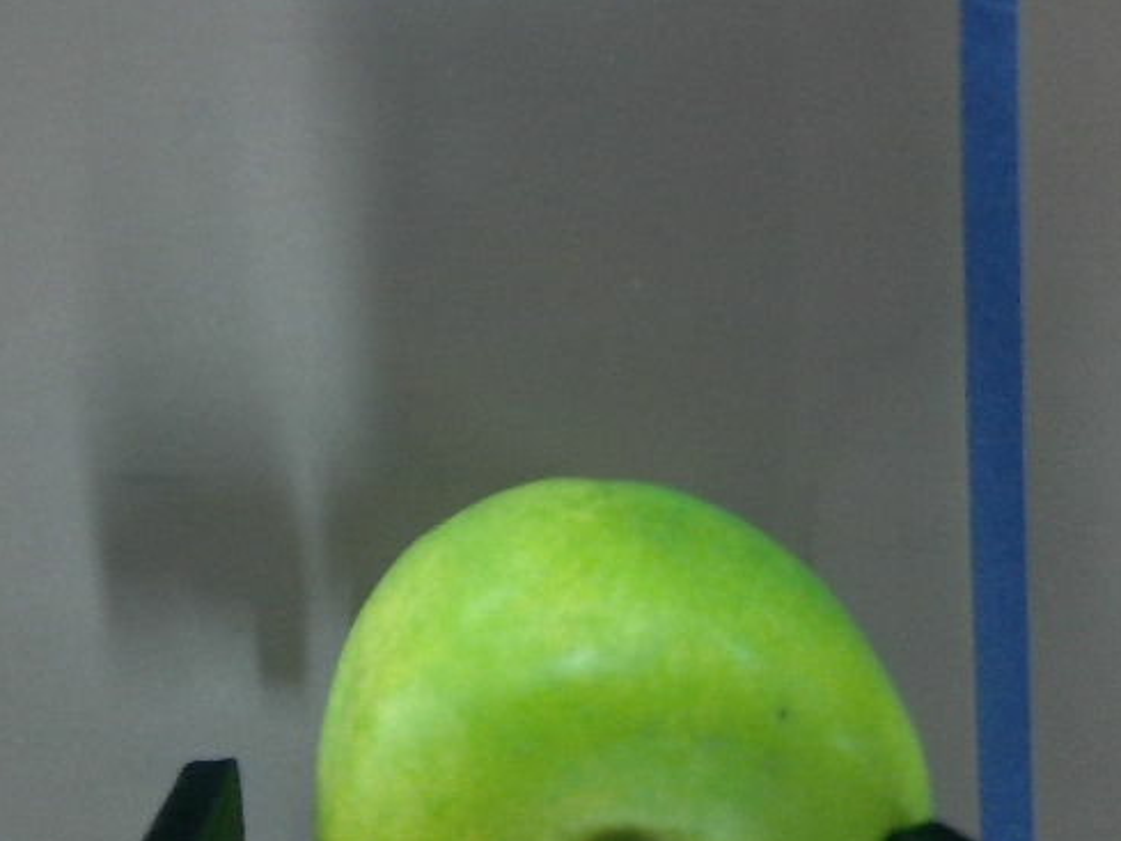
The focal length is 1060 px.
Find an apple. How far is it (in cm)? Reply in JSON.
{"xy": [610, 725], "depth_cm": 12.6}
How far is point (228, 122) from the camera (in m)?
0.168
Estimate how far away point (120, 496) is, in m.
0.175
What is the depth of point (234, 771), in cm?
14.2
